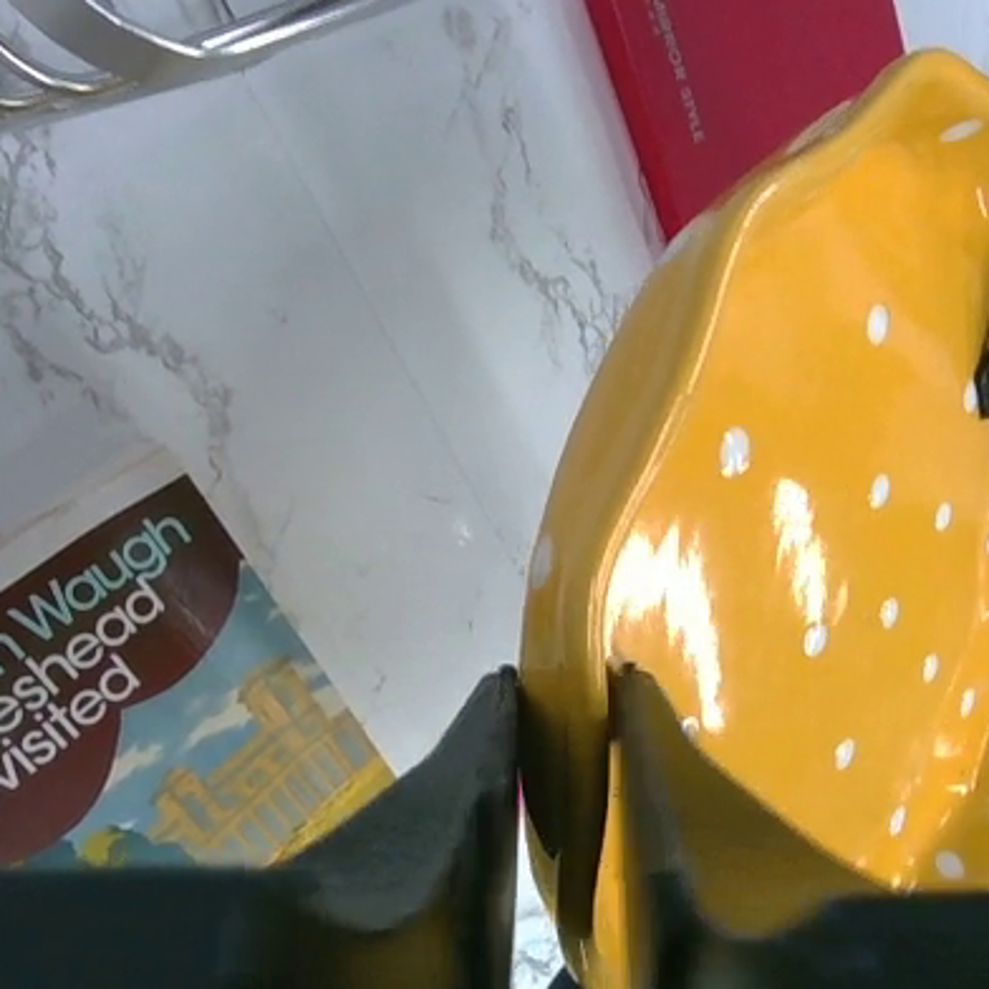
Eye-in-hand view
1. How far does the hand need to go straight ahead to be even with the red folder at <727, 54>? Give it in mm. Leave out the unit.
319
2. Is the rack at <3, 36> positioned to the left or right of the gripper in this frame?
left
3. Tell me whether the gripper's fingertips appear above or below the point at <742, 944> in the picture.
Above
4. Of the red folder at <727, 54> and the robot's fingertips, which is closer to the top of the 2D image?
The red folder at <727, 54>
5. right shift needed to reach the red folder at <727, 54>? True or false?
True
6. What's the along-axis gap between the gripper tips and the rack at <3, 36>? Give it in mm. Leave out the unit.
151
